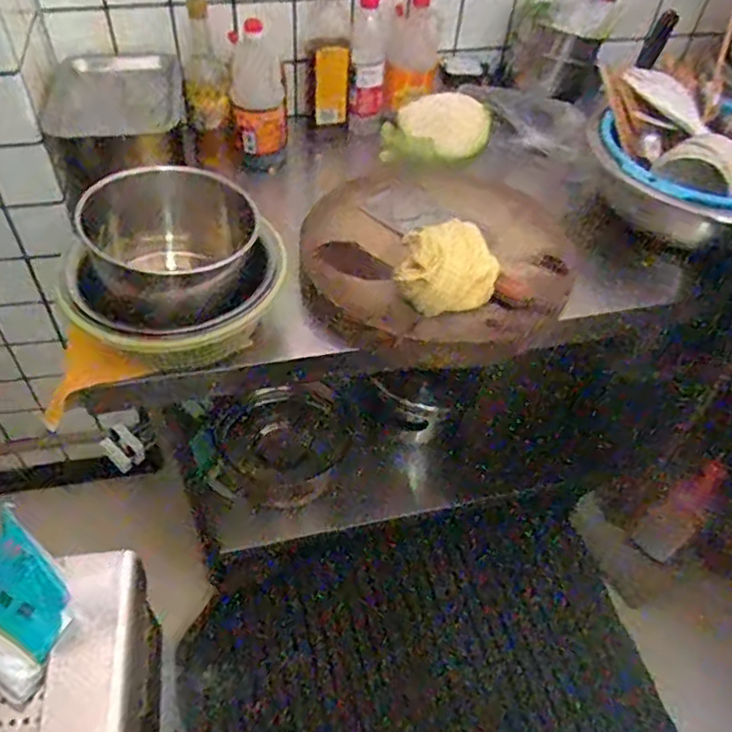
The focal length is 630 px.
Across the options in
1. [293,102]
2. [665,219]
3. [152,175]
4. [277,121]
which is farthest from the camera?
[293,102]

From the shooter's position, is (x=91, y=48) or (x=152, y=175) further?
(x=91, y=48)

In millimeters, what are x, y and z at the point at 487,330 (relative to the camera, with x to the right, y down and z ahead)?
(156, -45, 828)

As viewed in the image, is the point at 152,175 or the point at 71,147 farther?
the point at 71,147

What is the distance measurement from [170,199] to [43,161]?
0.35 m

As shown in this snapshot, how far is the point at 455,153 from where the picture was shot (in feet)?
3.58

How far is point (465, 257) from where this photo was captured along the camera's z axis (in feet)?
2.60

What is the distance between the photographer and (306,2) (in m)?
1.10

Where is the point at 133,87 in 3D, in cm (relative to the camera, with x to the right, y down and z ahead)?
(-42.0, -50.0, 112.8)

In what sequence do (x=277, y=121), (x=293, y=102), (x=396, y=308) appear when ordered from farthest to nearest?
(x=293, y=102) → (x=277, y=121) → (x=396, y=308)

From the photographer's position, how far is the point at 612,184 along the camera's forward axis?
1.01 m

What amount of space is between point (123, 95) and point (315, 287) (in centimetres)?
61.2

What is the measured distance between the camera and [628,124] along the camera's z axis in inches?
41.96

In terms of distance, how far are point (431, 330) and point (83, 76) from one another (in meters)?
0.79

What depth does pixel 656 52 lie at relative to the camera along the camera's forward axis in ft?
4.61

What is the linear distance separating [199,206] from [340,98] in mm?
494

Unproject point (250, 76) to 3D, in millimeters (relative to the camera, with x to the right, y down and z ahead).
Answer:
(-194, -483, 1062)

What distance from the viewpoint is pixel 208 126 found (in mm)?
1046

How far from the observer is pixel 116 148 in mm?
993

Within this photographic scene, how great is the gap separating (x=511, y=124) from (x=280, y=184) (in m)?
0.43

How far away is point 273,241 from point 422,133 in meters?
0.40

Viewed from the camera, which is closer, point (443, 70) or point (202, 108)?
point (202, 108)

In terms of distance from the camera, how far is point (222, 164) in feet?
3.56
